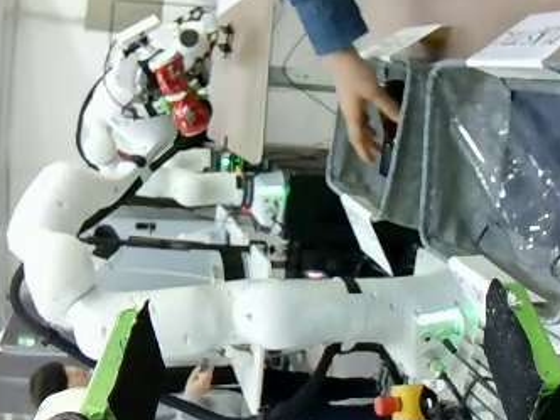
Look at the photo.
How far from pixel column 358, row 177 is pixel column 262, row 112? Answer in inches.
roughly 42.0 inches
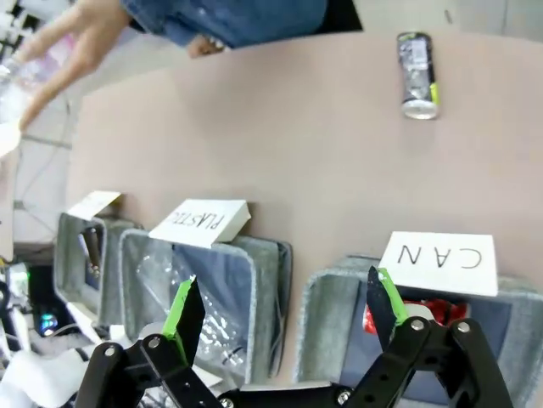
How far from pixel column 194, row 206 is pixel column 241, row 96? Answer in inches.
roughly 8.0 inches
